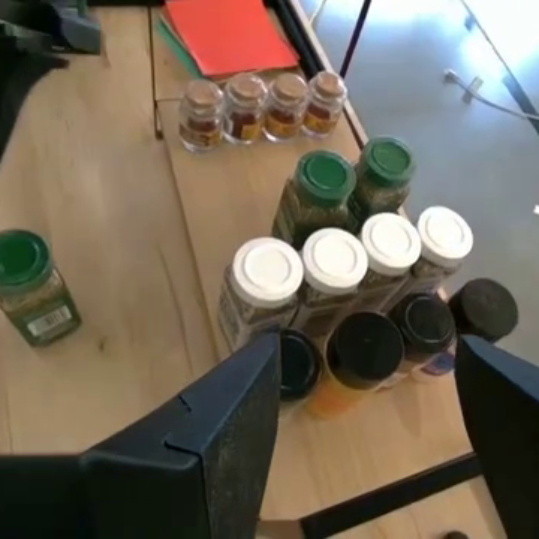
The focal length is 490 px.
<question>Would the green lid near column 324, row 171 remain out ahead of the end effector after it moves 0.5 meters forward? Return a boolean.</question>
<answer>False</answer>
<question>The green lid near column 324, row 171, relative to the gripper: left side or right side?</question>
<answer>The answer is left.</answer>
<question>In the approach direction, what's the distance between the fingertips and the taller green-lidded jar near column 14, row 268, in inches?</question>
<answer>7.5 inches along the approach axis.</answer>
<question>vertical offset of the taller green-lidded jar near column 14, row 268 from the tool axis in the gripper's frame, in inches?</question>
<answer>You'd move 2.0 inches down.</answer>
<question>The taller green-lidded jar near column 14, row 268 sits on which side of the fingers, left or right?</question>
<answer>Left, as far as I can tell.</answer>
